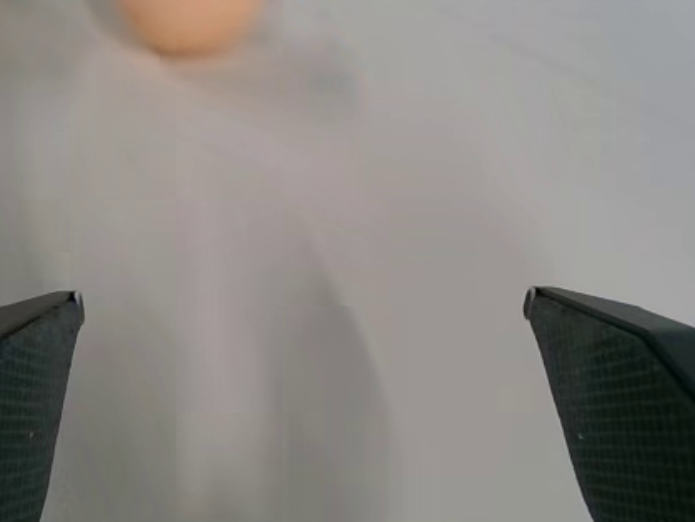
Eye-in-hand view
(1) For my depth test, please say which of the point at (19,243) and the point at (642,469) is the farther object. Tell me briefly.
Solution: The point at (19,243) is the farther one.
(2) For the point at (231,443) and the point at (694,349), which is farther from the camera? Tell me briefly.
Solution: The point at (231,443) is more distant.
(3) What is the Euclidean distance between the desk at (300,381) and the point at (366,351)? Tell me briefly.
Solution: Around 1.9 cm, point to point.
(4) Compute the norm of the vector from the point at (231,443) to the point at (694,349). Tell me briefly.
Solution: Roughly 8.6 cm.
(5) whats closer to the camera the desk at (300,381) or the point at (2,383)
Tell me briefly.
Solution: That would be the point at (2,383).
